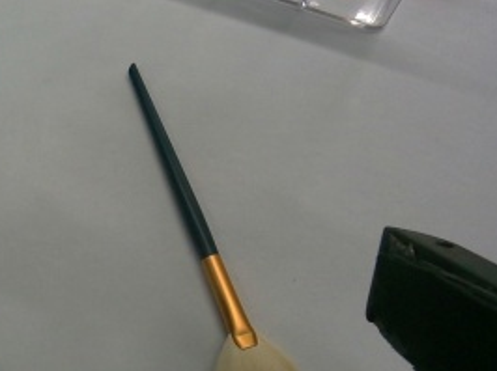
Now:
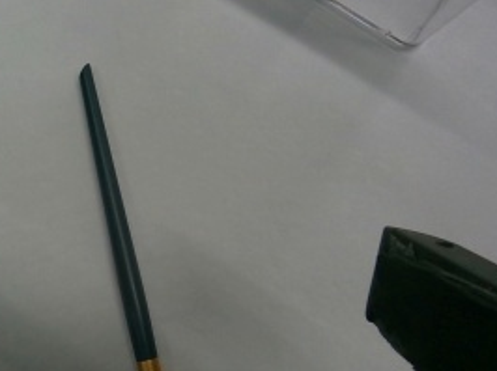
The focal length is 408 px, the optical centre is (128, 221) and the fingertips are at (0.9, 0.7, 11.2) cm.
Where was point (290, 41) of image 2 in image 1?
[286, 37]
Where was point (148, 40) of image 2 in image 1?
[177, 46]
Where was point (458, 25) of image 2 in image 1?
[409, 14]
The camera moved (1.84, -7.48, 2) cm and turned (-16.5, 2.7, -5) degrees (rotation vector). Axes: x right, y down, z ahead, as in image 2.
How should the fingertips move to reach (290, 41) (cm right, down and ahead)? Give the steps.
Same point in image 1: (286, 37)
Lens distortion: small
Without the rotation = (286, 37) rotated by (16.5, -2.7, 5) degrees = (316, -107)
Shift in y = -107 − 41 = -148 px
Pixels from centre = -107 − 221 = -328 px
Depth = (focal length × move down − pixels from centre × move ahead) / shift = (408 × (-7.48) − (-328) × 2) / (-148) = (-3051.84 − (-656)) / (-148) = -2395.84 / (-148) = 16.2 cm
Right of the camera = (x − centre x) × depth / focal length = (290 − 128) × 16.2 / 408 = 6.4 cm
Down from the camera = (y − centre y) × depth / focal length = (41 − 221) × 16.2 / 408 = -7.1 cm
From the fingertips = (right, down, depth) − fingertips = (6.4, -7.1, 16.2) − (0.9, 0.7, 11.2) = (5.5, -7.8, 5.0) cm
Between the fingers? no
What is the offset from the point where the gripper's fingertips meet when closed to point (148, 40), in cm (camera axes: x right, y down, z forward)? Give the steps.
Same point in image 1: (177, 46)
Lens distortion: small
Without the rotation = (177, 46) rotated by (16.5, -2.7, 5) degrees = (189, -110)
Shift in y = -110 − 40 = -150 px
Pixels from centre = -110 − 221 = -331 px
Depth = (focal length × move down − pixels from centre × move ahead) / shift = (408 × (-7.48) − (-331) × 2) / (-150) = (-3051.84 − (-662)) / (-150) = -2389.84 / (-150) = 15.9 cm
Right of the camera = (x − centre x) × depth / focal length = (148 − 128) × 15.9 / 408 = 0.8 cm
Down from the camera = (y − centre y) × depth / focal length = (40 − 221) × 15.9 / 408 = -7.1 cm
From the fingertips = (right, down, depth) − fingertips = (0.8, -7.1, 15.9) − (0.9, 0.7, 11.2) = (-0.1, -7.8, 4.7) cm
Between the fingers? no
